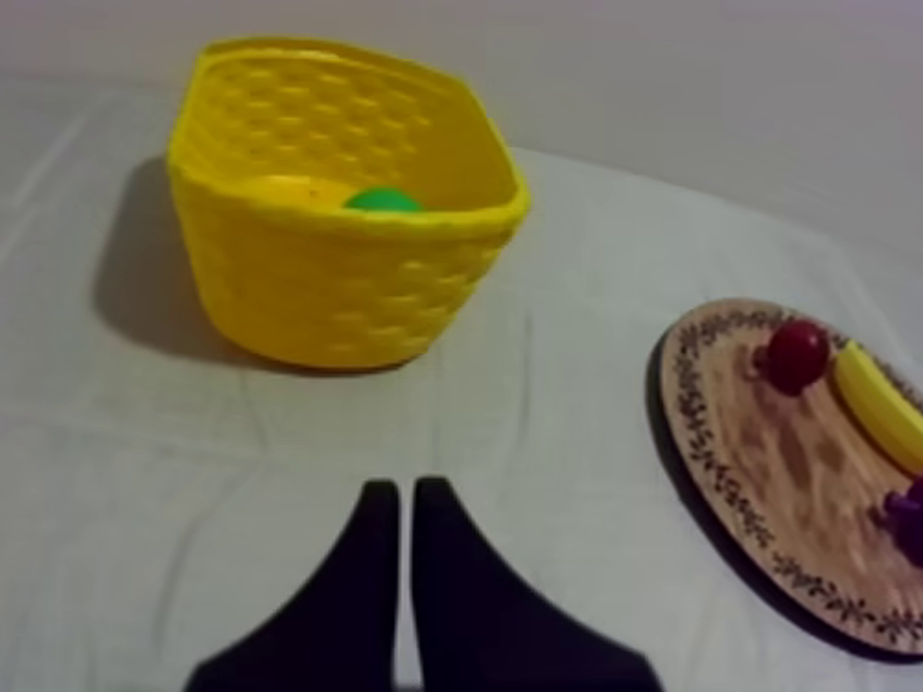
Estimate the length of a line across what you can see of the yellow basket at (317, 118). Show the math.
Physical size: about 17.0 cm
Edge pixels: (169, 163), (496, 252)
Apparent size = sqrt((496 - 169)^2 + (252 - 163)^2) = 339 px
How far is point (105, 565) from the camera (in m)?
0.28
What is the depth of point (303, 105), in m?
0.51
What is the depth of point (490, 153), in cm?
42.0
